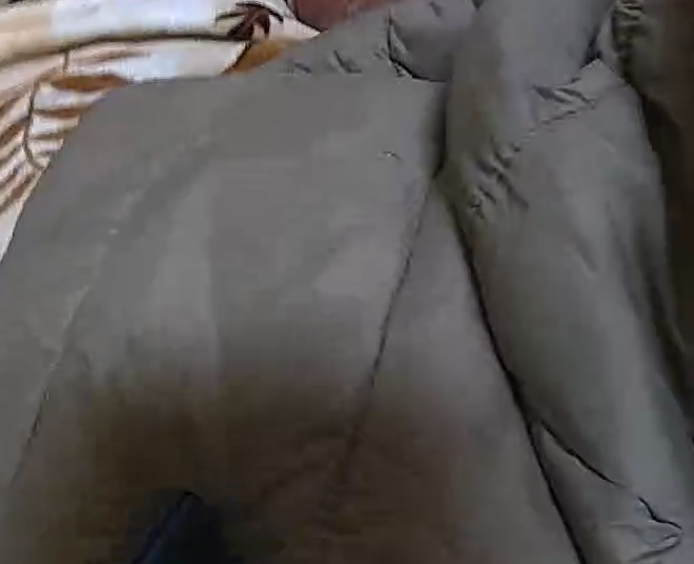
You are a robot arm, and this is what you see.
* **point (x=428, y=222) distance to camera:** 14 centimeters.
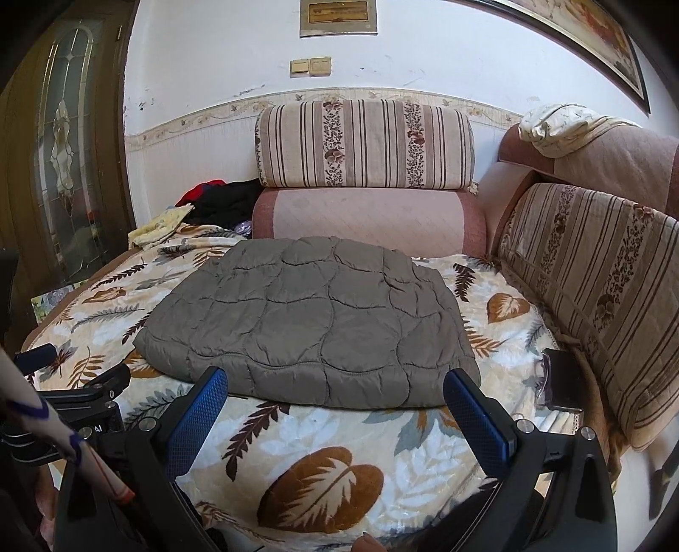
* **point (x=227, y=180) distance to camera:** 110 centimeters.
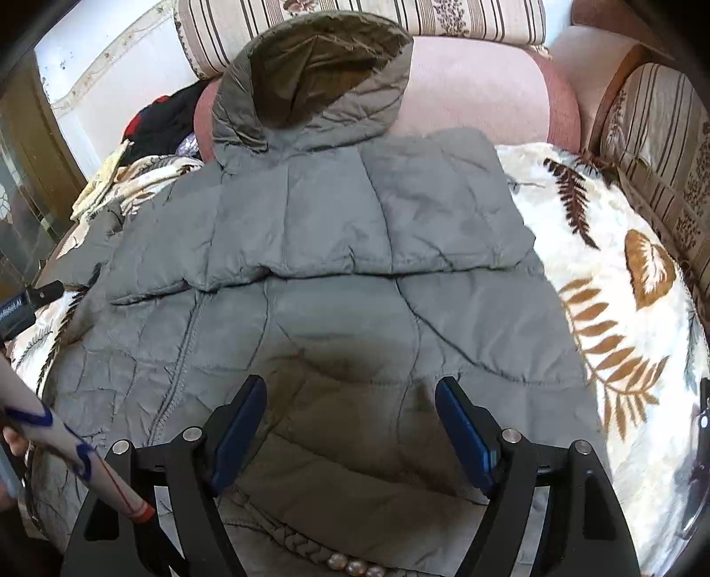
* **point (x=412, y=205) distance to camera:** 19 centimeters.
